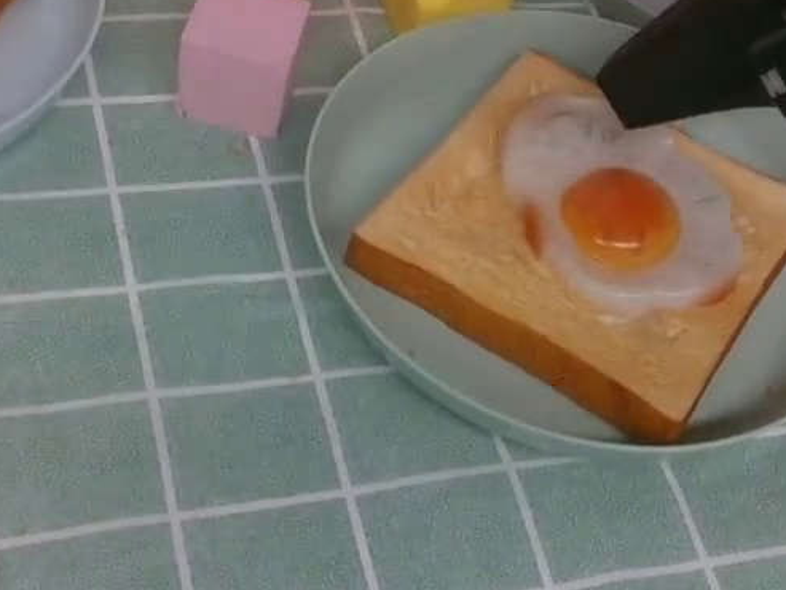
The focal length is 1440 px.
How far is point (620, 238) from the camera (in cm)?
44.5
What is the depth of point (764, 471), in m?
0.45
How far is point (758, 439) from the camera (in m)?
0.46
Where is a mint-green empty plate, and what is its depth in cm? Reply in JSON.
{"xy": [375, 120], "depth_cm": 50.2}
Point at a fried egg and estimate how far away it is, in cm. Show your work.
Position in the image: (624, 219)
Edge pixels: (520, 109), (713, 302)
Size in the image = sqrt((713 - 520)^2 + (302 - 109)^2) = 273 px
True size ≈ 8.9 cm
Depth = focal length * true size / size in the image = 1440 * 8.9 / 273 = 46.9 cm
